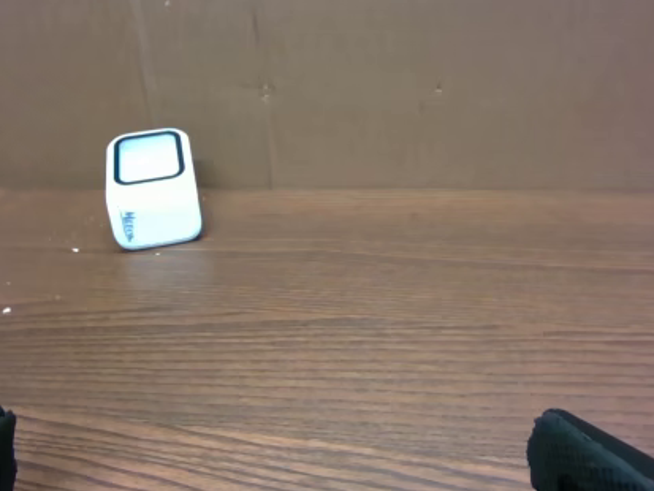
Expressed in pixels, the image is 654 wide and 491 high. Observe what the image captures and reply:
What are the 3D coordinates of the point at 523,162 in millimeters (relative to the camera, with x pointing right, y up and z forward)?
(215, 92, 585)

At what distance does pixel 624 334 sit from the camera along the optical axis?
37.7cm

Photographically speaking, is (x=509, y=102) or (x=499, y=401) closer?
(x=499, y=401)

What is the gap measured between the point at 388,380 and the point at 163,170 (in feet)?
1.041

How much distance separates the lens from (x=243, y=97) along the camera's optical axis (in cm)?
59.2

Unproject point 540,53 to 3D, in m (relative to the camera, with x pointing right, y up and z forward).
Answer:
(0.212, 0.192, 0.529)

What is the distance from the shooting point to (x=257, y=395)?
33.4cm

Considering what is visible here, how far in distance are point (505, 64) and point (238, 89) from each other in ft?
0.950

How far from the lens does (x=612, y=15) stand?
0.506 m

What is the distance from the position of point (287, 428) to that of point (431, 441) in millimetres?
84

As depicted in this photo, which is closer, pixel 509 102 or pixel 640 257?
pixel 640 257

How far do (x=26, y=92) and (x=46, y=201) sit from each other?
14.2 centimetres

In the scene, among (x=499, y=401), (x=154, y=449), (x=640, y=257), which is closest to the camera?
(x=154, y=449)

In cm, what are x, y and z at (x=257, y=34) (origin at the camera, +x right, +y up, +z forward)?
(-7.7, 23.2, 55.7)

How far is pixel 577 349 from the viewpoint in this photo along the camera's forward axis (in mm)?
365

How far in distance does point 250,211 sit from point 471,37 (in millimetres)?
294

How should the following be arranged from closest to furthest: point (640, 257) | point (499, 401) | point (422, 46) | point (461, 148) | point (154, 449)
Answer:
1. point (154, 449)
2. point (499, 401)
3. point (640, 257)
4. point (422, 46)
5. point (461, 148)

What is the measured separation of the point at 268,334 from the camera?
38.9cm

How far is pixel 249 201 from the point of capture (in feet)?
1.990

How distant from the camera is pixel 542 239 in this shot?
0.498 meters

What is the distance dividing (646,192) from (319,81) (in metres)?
0.374

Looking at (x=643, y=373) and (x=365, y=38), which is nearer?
(x=643, y=373)

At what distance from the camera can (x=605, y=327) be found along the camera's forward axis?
384 millimetres
